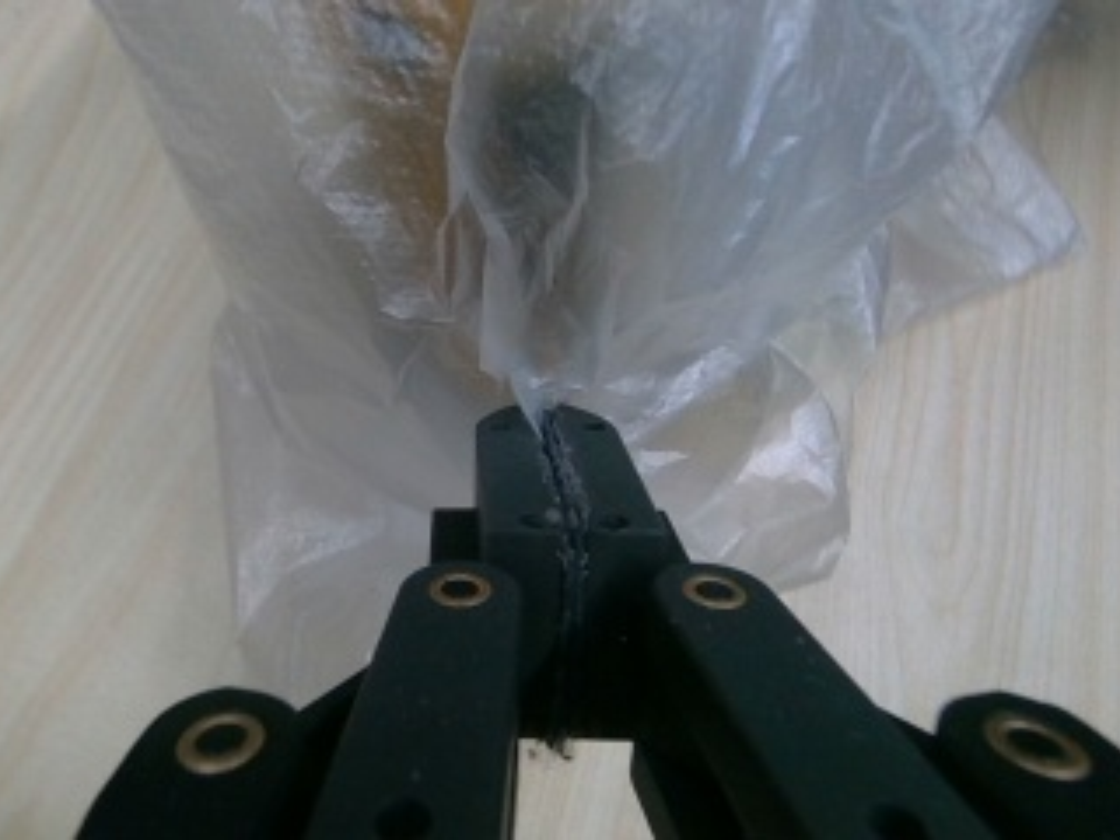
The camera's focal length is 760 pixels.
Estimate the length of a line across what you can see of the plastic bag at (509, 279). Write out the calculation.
Real size ≈ 25.3 cm
Opposite edges: (219, 345), (1031, 163)
Size in the image = √((1031 − 219)² + (345 − 163)²) = 832 px
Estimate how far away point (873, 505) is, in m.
0.194
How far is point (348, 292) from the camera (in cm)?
18.5
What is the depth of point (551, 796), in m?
0.166
